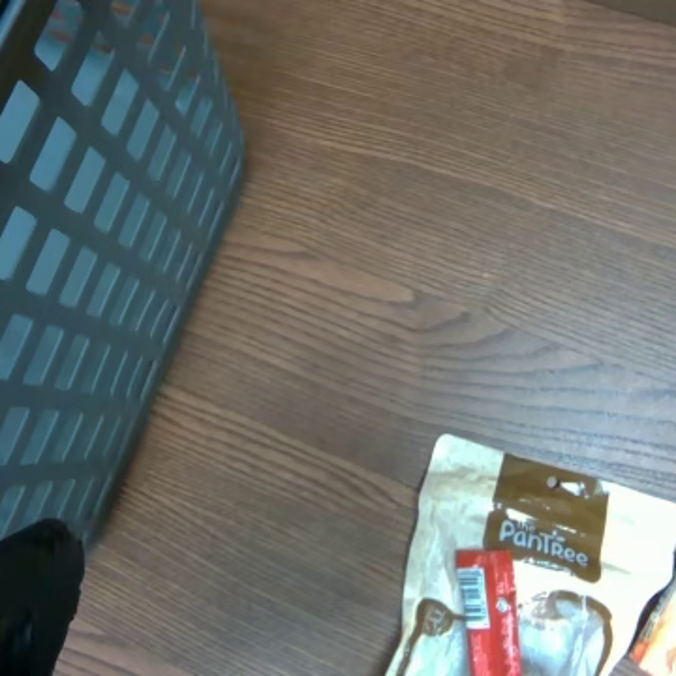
In gripper coordinates, the offset from the fingertips to the barcode at (472, 579) is 4.7 centimeters to the right, 21.1 centimeters down and 18.8 centimeters forward.
Along the tool axis, the snack bag at (584, 532) sits beyond the tool tip by 21.0 centimeters.
To be in line with the snack bag at (584, 532), the fingertips should slide 11.6 centimeters to the right.
